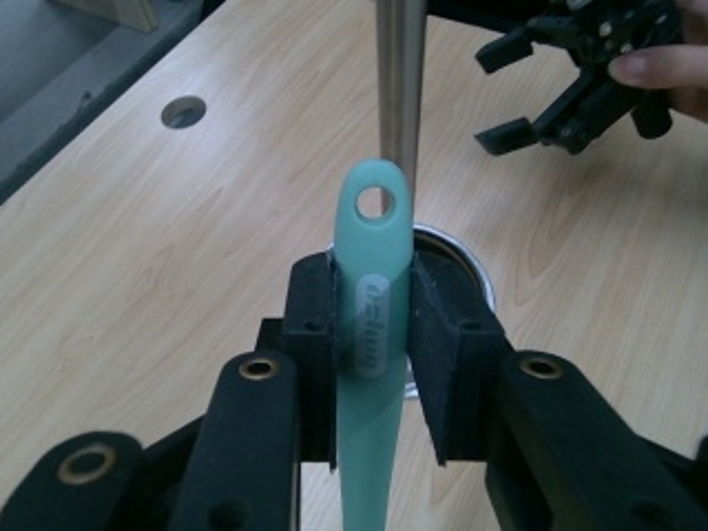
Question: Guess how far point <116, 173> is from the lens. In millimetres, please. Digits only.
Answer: 456

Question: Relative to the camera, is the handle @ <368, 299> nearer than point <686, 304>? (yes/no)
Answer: Yes.

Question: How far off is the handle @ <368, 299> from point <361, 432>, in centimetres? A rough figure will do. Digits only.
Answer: 4

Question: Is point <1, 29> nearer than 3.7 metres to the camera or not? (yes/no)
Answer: Yes.

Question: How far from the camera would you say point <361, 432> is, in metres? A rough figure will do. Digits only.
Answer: 0.13

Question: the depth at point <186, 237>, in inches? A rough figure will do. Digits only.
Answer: 16

